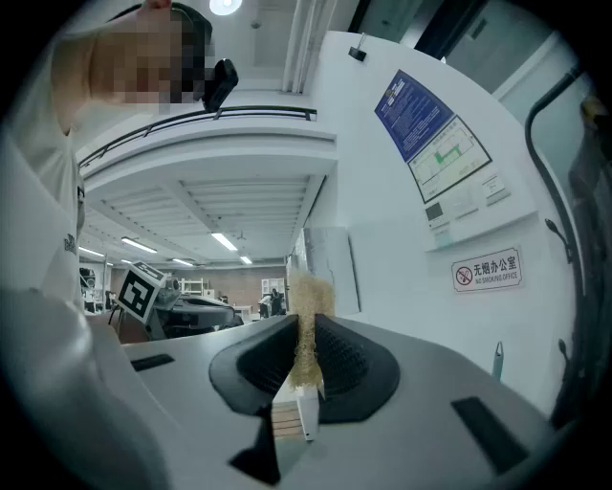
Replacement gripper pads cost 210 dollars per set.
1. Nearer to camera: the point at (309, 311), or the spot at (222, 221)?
the point at (309, 311)
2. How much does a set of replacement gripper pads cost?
210 dollars
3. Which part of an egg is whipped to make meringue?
The egg white
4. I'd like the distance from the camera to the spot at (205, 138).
approximately 107.0 cm
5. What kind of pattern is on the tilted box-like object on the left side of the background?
It has a blocky black and white square marker pattern.
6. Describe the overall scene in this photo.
This is a wide, round fisheye view of a bright indoor workspace with white walls and ceiling lights. A gripper with black pads holds a tan, rough-looking object in front of the camera, and a person in a light top is on the left. Signs hang on the wall to the right, and equipment can be seen in the background.
